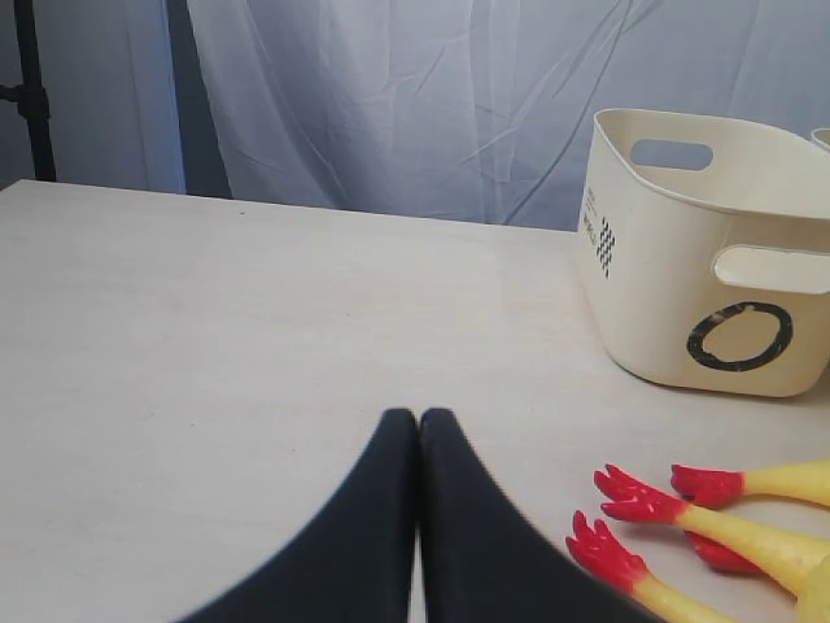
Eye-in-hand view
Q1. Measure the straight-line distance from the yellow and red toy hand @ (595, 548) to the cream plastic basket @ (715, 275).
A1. 18.8cm

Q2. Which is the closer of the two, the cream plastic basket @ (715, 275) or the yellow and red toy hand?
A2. the yellow and red toy hand

